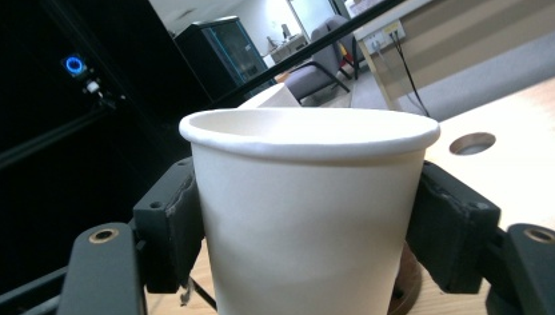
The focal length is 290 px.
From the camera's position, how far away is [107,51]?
1314mm

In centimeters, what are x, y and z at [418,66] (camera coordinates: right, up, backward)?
(66.1, 42.9, -135.9)

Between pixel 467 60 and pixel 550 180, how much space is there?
1.29 m

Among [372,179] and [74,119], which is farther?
[74,119]

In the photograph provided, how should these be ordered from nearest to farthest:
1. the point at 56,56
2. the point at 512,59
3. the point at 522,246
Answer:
the point at 522,246
the point at 56,56
the point at 512,59

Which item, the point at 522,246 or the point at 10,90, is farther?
the point at 10,90

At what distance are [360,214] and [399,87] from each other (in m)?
1.52

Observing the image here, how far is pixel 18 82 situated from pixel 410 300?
4.857 ft

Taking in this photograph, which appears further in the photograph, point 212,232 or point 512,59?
point 512,59

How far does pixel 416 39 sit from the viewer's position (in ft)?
4.31

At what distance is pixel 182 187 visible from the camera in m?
0.08

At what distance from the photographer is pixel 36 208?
1.05m

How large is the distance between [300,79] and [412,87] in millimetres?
2058

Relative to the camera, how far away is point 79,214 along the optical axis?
1146 millimetres

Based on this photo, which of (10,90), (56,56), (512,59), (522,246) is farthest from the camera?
(512,59)

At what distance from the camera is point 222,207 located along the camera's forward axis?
0.07m

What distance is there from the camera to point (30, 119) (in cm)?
109.6

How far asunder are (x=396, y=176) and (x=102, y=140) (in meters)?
1.47

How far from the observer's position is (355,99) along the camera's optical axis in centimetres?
290.6

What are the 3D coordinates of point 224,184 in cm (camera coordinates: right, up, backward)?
(-1.2, -0.6, -6.5)

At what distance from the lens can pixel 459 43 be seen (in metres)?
1.27

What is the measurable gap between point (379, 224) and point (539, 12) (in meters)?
1.60

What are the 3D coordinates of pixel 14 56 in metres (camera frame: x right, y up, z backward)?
(-1.030, 0.394, -1.123)
